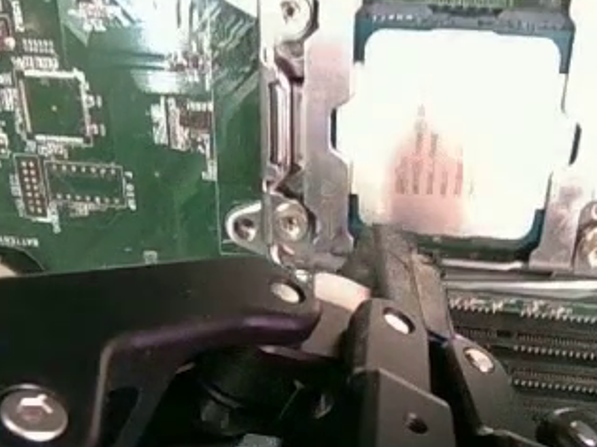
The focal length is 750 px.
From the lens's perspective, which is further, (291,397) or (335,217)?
(335,217)

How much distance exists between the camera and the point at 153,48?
173 millimetres

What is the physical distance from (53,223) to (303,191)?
2.71 inches

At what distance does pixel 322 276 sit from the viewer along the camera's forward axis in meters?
0.133

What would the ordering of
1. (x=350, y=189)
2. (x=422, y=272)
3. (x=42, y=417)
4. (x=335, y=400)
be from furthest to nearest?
(x=350, y=189), (x=422, y=272), (x=335, y=400), (x=42, y=417)

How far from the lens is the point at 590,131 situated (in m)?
0.154

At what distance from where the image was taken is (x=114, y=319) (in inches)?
3.48

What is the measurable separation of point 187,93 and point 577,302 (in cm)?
10.4

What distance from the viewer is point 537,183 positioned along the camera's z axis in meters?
0.159

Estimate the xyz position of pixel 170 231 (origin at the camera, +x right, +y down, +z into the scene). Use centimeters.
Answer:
(-3.2, 0.2, 19.1)

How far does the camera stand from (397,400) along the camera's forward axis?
0.304ft

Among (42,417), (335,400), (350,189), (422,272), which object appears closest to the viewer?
(42,417)

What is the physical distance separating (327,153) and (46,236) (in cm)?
8.1

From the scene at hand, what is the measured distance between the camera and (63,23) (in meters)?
0.175

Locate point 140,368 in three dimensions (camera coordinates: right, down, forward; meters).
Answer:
(-0.019, 0.018, 0.090)

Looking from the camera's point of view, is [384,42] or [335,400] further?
[384,42]

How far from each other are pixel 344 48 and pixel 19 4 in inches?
2.95

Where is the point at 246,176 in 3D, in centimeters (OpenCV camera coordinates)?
(-1.2, -1.1, 18.1)

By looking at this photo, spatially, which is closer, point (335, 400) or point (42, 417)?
point (42, 417)

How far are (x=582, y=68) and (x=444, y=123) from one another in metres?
0.029

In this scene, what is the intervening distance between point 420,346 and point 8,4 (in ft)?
0.406

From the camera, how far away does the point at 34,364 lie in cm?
7.6

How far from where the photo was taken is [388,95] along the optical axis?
0.158 m
